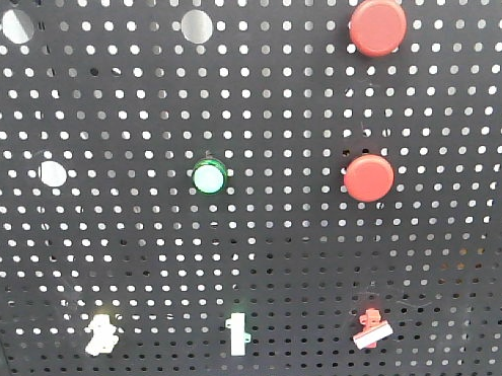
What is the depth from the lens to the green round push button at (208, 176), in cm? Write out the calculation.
Edges: (196, 163), (221, 188)
True span ≈ 2.7 cm
Span in pixels = sqrt((221 - 196)^2 + (188 - 163)^2) = 35 px
Focal length ≈ 500 px
Distance = focal length * true span / span in pixels = 500 * 2.7 / 35 = 38.6 cm
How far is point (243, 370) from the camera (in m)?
0.500
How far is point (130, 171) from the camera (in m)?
0.404
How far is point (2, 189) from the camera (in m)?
0.411
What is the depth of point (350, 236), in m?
0.436
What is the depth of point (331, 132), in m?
0.395
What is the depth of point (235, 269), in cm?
44.9
